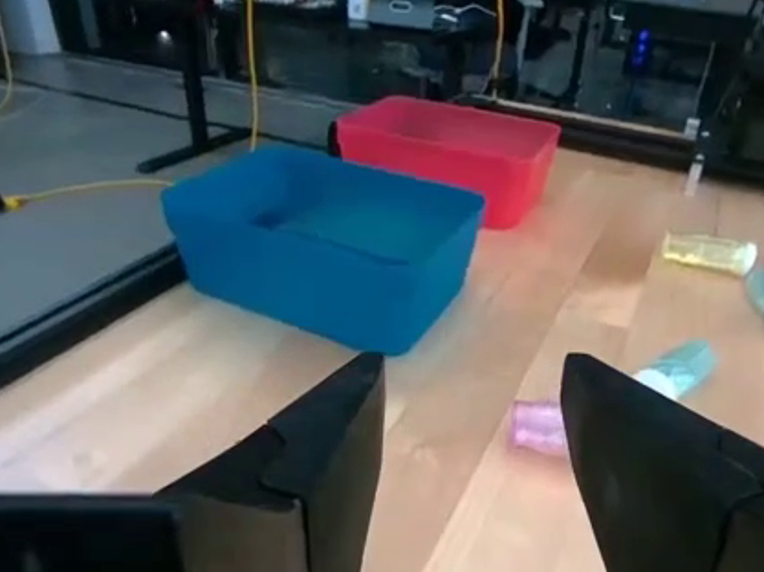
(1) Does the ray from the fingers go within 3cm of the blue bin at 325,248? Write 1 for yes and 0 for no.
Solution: 0
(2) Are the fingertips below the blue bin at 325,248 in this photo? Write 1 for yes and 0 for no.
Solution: 1
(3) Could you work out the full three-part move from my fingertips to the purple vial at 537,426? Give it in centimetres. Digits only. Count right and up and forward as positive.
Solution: (+4.7, -11.1, +15.5)
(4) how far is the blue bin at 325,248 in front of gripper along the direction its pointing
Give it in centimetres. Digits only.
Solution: 21.8
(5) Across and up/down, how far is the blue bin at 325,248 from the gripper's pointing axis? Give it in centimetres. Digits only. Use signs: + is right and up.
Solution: (-6.4, -3.9)
